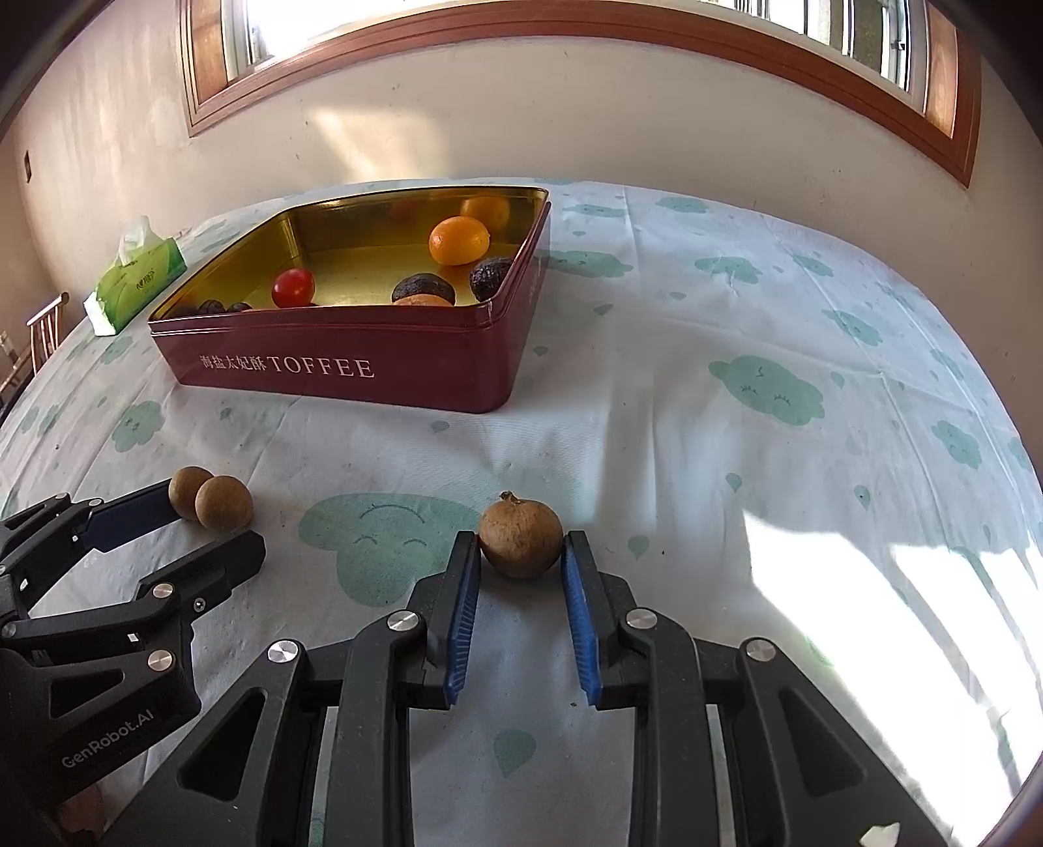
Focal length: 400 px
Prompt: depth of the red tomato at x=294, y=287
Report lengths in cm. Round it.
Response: 22

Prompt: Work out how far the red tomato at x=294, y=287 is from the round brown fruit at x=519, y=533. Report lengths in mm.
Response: 221

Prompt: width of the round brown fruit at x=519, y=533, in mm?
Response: 25

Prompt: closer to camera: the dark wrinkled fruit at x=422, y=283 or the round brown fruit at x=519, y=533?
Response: round brown fruit

